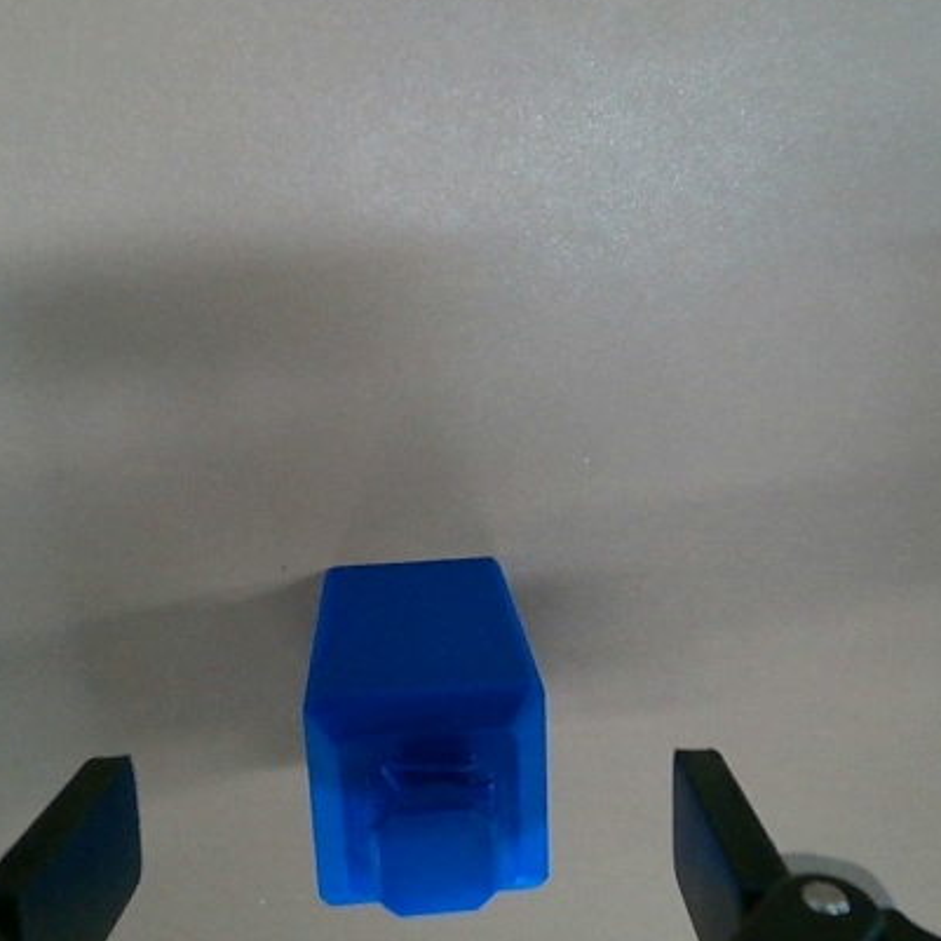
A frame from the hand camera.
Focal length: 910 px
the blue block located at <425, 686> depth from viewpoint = 6.8 inches
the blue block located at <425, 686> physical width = 1.7 inches
